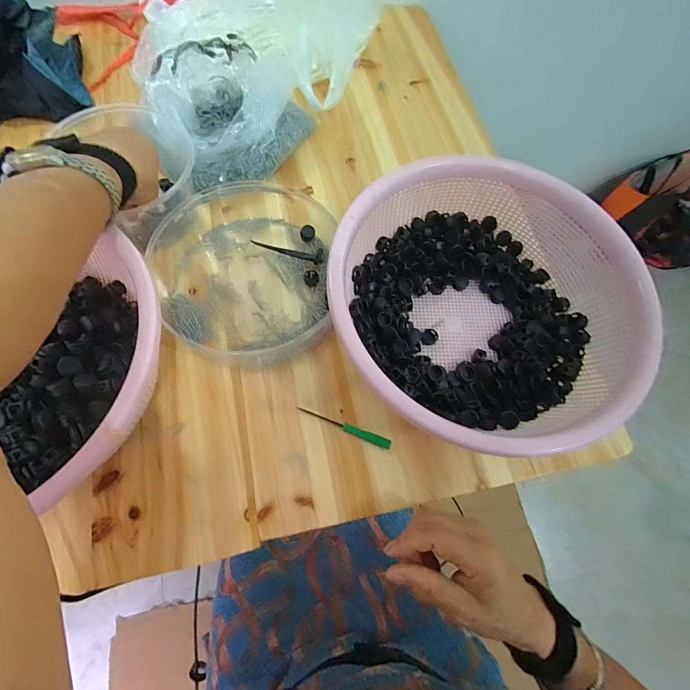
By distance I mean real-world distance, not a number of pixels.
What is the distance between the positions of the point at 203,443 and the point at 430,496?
0.731 feet

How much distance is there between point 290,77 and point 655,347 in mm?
519

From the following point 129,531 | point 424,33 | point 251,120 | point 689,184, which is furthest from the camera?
point 689,184

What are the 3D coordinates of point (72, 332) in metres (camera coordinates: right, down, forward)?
(-0.255, -0.012, 0.317)

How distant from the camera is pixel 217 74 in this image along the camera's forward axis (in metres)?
0.440

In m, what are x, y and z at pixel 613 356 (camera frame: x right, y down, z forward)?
(0.243, 0.010, 0.315)

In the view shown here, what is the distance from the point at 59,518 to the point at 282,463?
20.0 centimetres

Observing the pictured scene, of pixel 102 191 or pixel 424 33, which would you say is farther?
pixel 424 33

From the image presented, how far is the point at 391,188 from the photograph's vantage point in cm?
32.9

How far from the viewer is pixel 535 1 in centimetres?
92.1

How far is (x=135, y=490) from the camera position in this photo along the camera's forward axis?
315 mm

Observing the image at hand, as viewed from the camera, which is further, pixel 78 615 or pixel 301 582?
pixel 78 615

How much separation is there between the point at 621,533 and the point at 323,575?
1.002 m

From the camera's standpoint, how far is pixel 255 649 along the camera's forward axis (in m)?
0.441

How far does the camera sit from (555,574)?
0.983m

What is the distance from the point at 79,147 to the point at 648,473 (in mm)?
1493

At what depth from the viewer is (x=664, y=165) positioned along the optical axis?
1.172m

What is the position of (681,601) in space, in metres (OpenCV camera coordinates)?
(0.916, 0.700, 0.957)

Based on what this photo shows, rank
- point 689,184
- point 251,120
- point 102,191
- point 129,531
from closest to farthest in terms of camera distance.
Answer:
point 102,191, point 129,531, point 251,120, point 689,184

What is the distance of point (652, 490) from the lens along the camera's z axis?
1064mm

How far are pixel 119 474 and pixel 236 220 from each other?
0.304m

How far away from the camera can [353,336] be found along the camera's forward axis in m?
0.268
